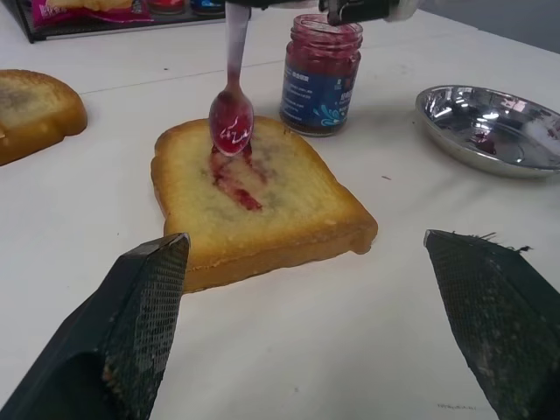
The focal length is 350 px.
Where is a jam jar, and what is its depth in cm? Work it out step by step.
Pixel: (324, 56)
Edges: (285, 68), (353, 83)
Span in pixels = sqrt((353 - 285)**2 + (83 - 68)**2) = 70 px
Actual span ~ 5.4 cm
Distance = focal length * actual span / span in pixels = 350 * 5.4 / 70 = 27.0 cm
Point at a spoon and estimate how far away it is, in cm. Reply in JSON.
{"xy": [230, 117], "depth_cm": 20.5}
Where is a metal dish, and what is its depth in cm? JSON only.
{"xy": [500, 133], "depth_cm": 31.7}
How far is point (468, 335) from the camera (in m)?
0.080
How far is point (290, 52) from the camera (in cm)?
26.0
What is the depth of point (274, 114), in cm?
31.5
